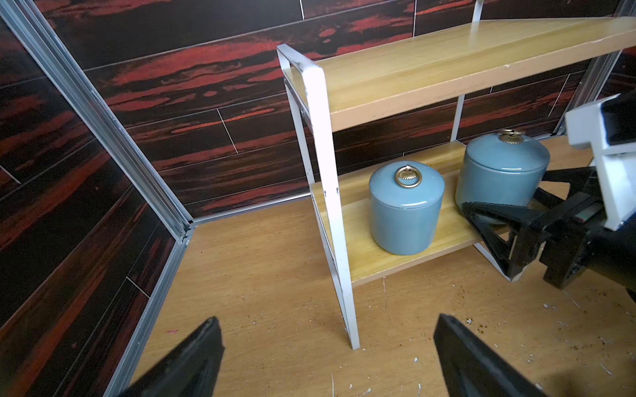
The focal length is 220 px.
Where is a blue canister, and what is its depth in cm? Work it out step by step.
Pixel: (405, 185)
Edge pixels: (406, 161), (406, 254)
Apparent size = 254 − 161 = 93 px
Real size ≈ 9.7 cm
Distance = focal length × real size ÷ apparent size = 220 × 9.7 ÷ 93 = 22.9 cm
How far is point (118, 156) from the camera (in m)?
0.49
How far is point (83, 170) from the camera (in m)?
0.42
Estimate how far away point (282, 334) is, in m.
0.37
